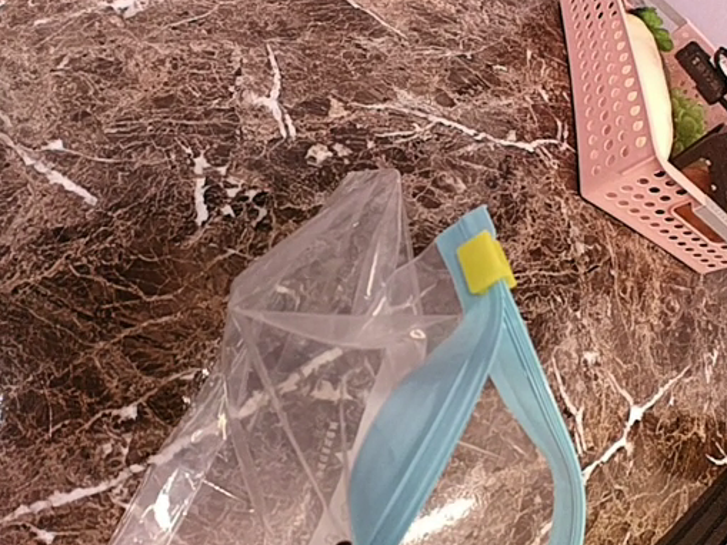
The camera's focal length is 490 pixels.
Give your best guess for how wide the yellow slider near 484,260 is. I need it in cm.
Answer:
1.1cm
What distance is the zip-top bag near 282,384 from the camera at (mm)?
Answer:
224mm
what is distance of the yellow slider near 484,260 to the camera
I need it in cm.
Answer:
11.3cm
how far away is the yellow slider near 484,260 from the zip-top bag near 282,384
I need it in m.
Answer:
0.137m
